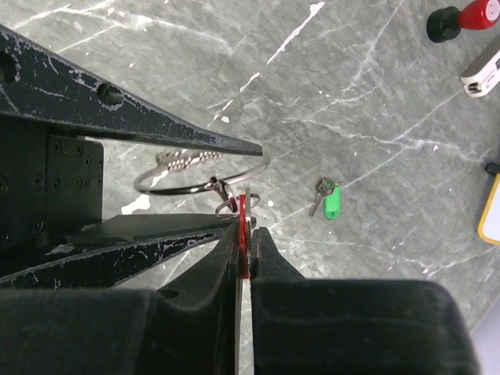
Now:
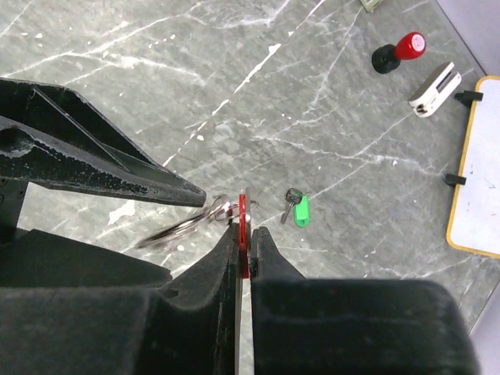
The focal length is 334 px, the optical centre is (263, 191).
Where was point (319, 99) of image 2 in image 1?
[362, 73]
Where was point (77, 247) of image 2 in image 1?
moved
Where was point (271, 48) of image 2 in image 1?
[312, 8]
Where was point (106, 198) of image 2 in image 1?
[116, 191]
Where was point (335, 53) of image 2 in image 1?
[386, 16]
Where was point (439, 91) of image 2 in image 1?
[498, 67]
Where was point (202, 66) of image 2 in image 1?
[230, 29]
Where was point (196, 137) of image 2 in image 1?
[221, 119]
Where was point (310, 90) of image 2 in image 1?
[354, 63]
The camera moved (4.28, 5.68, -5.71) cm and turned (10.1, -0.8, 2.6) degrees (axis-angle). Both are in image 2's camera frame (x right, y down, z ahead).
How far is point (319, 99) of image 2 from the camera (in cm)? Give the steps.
In image 1: (362, 73)
Lens distortion: small
With the camera's turn undone = (362, 73) rotated by (-10.1, 0.8, -2.6) degrees = (359, 131)
Shift in x = 359 - 319 = 40 px
Pixels from centre = 359 - 263 = 96 px
Depth = (focal length × move right - pixels from centre × move ahead) / shift = (334 × 4.28 - 96 × (-5.71)) / 40 = (1429.52 - (-548.16)) / 40 = 1977.68 / 40 = 49.4 cm
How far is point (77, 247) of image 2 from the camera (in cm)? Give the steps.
In image 1: it moved, so can't triangulate
Depth by eye ≈ 15.9 cm
